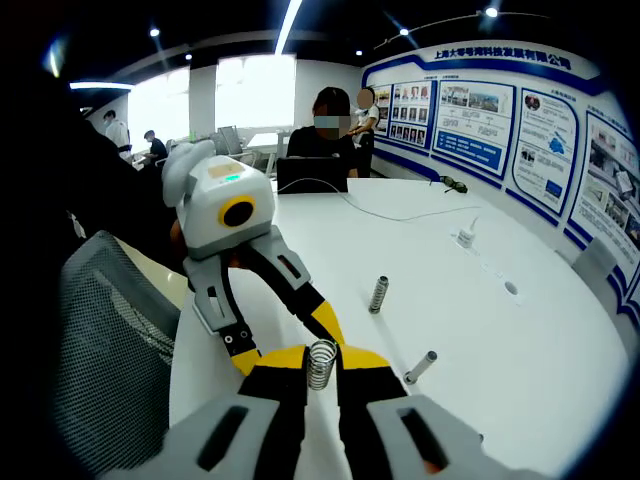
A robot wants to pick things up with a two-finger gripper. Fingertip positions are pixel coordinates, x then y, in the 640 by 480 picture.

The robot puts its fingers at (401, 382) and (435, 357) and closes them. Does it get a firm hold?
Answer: Yes

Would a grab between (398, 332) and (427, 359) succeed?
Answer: No

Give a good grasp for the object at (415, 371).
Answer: [[417, 359], [421, 379]]

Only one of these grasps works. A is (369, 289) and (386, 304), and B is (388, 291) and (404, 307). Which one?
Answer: A

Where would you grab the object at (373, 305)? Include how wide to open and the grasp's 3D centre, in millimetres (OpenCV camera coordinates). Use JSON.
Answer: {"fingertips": [[365, 292], [391, 300]], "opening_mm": 36, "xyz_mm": [71, 64, 261]}

